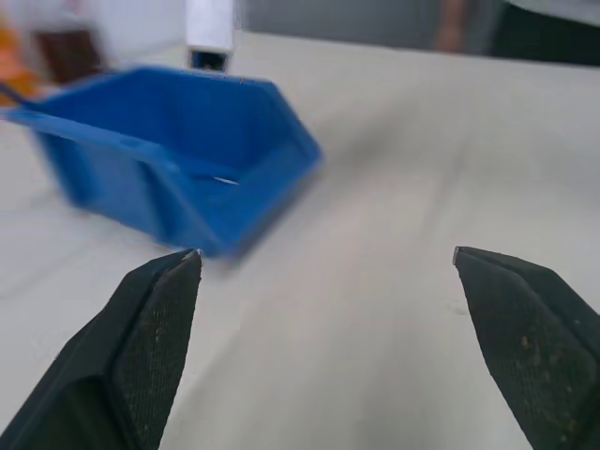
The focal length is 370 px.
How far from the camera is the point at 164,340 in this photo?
7.4 cm

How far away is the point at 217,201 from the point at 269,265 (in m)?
0.052

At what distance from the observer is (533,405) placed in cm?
6.9

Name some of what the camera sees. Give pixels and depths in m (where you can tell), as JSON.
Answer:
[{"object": "bin", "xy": [141, 202], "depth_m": 0.217}, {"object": "coupler", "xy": [208, 33]}]

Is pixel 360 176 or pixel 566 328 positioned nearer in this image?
pixel 566 328

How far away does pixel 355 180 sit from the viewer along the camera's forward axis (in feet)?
0.997

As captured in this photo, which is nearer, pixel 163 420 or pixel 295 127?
pixel 163 420

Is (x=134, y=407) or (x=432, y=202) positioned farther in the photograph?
(x=432, y=202)

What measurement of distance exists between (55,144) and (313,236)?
175mm

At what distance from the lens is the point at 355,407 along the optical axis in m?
0.153

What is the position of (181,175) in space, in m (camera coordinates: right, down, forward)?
(-0.063, -0.027, 0.197)

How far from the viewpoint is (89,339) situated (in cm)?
6.1

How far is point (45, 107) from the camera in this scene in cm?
25.1

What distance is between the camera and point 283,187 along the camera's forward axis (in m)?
0.243

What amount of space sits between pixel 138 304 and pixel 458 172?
0.301 metres

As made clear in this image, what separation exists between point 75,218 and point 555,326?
0.291 m

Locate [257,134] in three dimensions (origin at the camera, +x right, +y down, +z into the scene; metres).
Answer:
(-0.032, -0.069, 0.279)

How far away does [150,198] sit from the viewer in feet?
0.676
